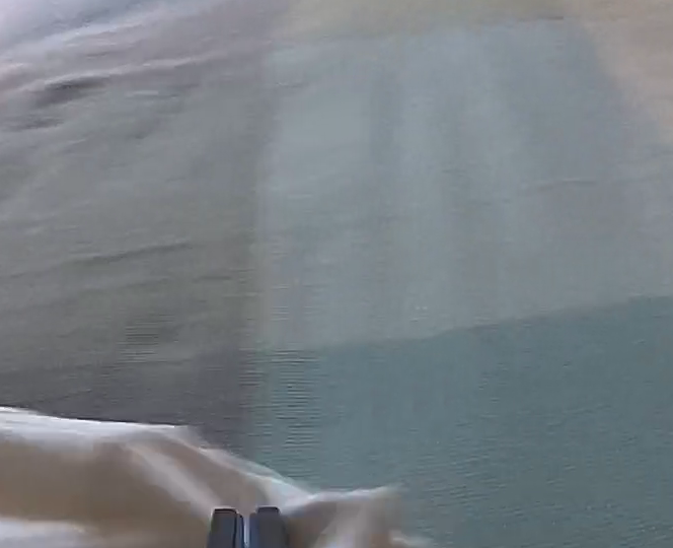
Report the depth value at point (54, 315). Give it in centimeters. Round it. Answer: 27 cm
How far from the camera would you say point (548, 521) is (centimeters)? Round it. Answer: 17 cm
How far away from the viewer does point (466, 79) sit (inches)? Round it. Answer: 14 in
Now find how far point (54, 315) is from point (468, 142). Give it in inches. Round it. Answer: 7 in
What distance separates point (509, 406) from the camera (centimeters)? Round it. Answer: 20 cm
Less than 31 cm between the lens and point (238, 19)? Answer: no
